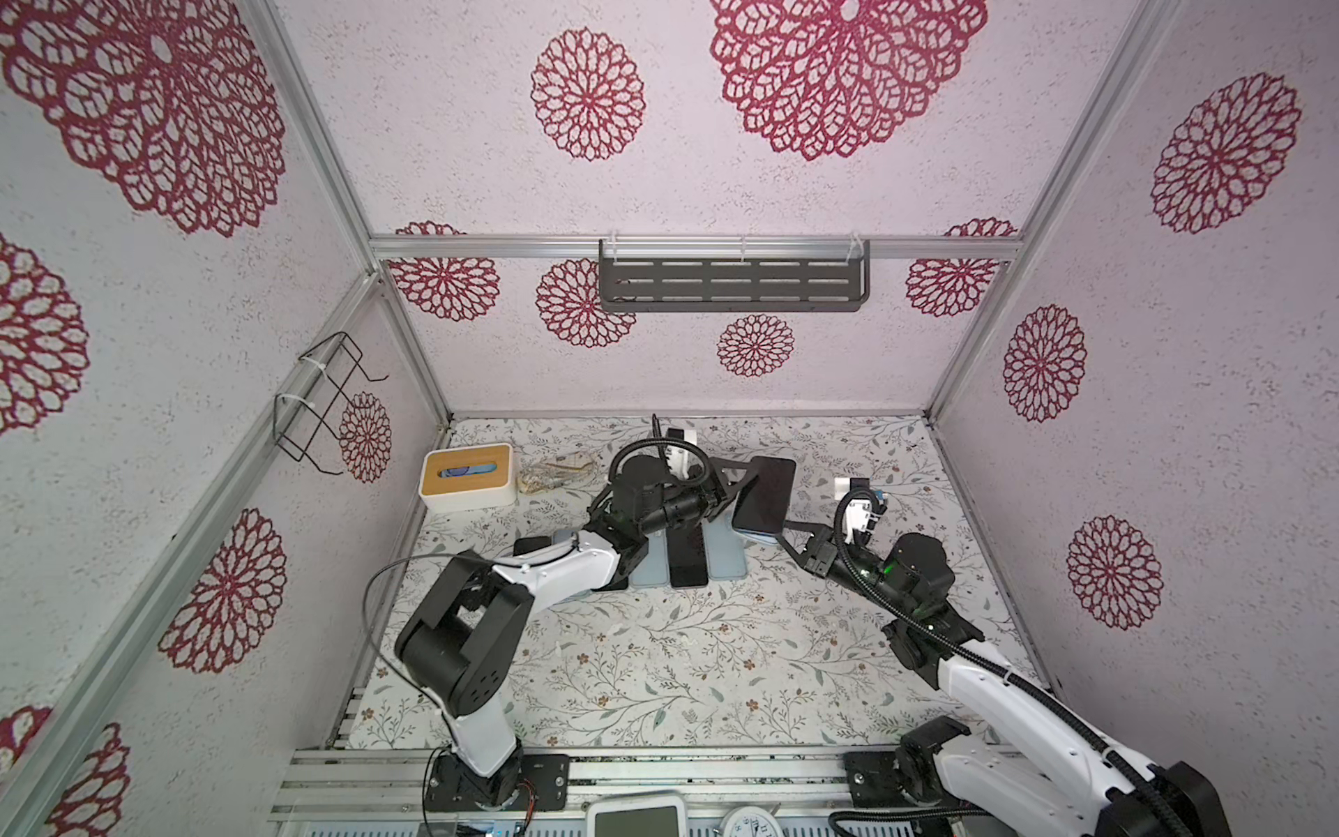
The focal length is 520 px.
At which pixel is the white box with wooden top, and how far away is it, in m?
(460, 477), 1.070 m
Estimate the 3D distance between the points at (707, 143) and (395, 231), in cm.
57.0
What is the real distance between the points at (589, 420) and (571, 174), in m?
0.528
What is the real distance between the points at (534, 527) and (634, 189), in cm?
65.0
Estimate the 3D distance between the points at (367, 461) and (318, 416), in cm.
21.4
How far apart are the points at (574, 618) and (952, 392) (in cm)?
97.5
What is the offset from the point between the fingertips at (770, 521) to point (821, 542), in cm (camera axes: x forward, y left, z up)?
-5.1, -5.8, -2.2
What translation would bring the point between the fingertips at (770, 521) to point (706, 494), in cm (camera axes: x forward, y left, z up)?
-1.5, 9.2, 4.0
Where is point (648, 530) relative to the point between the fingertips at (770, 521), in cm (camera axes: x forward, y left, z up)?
-0.6, 17.3, -1.2
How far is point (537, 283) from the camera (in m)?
1.020
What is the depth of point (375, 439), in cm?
100.3
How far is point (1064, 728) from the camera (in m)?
0.475
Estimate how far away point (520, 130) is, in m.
0.808
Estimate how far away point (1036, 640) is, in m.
0.948
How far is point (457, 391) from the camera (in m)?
1.218
